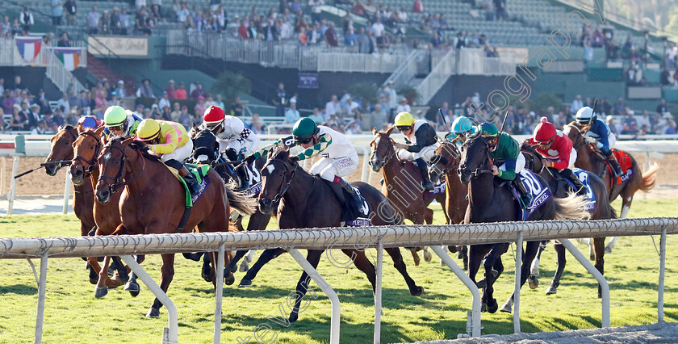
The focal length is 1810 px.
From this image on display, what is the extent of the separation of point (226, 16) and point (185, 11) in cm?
264

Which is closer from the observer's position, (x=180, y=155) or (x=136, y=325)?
(x=136, y=325)

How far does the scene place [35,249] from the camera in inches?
265

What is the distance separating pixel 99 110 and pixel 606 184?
16.6m

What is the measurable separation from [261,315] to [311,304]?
902 mm

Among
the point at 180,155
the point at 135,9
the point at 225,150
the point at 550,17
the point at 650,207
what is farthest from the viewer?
the point at 550,17

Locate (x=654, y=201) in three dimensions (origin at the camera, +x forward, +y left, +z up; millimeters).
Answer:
(26344, -4608, -430)

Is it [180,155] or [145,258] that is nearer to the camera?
[180,155]

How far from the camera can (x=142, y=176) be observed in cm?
1155

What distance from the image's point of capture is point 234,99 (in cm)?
3828

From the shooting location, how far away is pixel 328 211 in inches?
477

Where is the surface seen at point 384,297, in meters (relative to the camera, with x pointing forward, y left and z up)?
(12.84, -0.32, -0.89)

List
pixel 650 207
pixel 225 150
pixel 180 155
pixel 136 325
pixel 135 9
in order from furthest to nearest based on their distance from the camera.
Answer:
pixel 135 9 > pixel 650 207 > pixel 225 150 > pixel 180 155 > pixel 136 325

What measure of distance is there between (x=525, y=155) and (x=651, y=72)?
3915cm

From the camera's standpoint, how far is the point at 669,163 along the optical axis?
39.1 m

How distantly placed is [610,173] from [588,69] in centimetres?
3237

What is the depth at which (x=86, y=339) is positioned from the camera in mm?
9773

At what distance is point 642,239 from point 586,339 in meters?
11.2

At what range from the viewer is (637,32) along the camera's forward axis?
60.6m

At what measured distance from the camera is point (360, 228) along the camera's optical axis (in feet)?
27.8

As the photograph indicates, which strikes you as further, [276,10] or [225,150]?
[276,10]

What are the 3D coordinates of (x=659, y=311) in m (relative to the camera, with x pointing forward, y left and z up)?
(10.36, -1.84, -0.80)

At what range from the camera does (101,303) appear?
1184 centimetres
